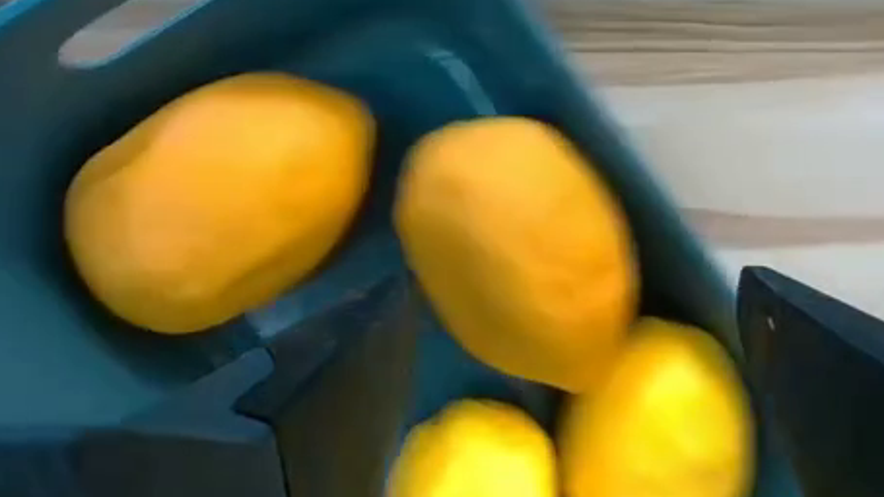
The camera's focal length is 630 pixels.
fingertips → the yellow fruits	1.6in
